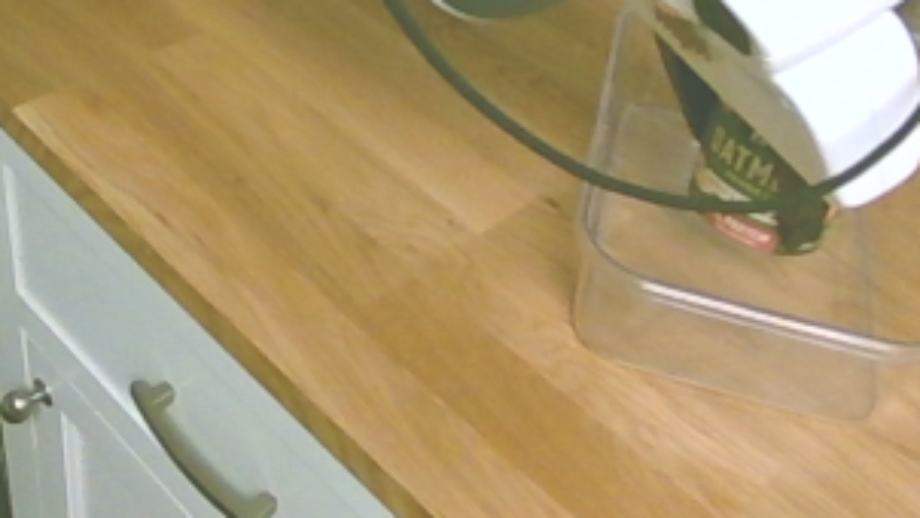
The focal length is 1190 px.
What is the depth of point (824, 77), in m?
0.42
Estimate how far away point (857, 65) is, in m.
0.42
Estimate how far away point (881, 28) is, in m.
0.42
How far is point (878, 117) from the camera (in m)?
0.43
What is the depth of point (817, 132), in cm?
42.8
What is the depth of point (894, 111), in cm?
42.8
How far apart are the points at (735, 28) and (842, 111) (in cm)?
4.8
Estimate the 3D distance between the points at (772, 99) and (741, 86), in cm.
2.7
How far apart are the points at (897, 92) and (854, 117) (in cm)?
1.8
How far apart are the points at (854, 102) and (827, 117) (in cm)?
1.1
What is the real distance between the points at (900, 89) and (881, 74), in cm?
1.1
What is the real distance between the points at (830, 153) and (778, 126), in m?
0.05
